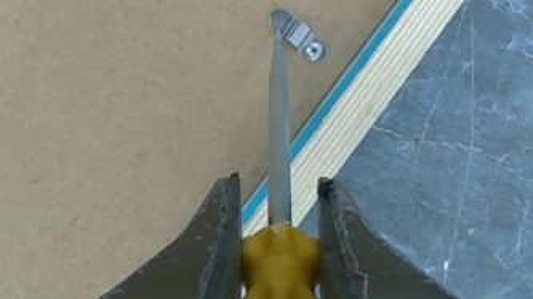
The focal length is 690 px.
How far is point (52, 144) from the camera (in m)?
0.197
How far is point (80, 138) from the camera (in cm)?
20.0
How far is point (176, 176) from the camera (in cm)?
21.2
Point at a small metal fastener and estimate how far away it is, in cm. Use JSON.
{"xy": [292, 27], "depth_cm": 22.0}
